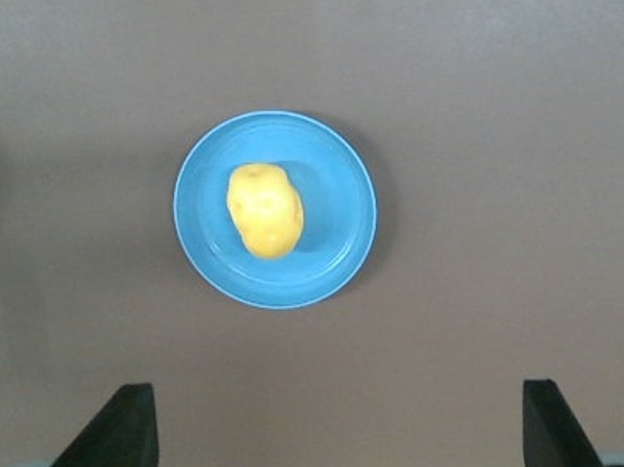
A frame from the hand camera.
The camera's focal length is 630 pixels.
### Set the gripper width for the blue plate: how wide is it? No need to be exact.
Measured across, the blue plate comes to 199 mm.

### Would a 100 mm slot accommodate the yellow potato widthwise? Answer yes or no.
yes

### Sanity check: how long is the yellow potato really? No need to be exact.
The real-world length of the yellow potato comes to approximately 89 mm.

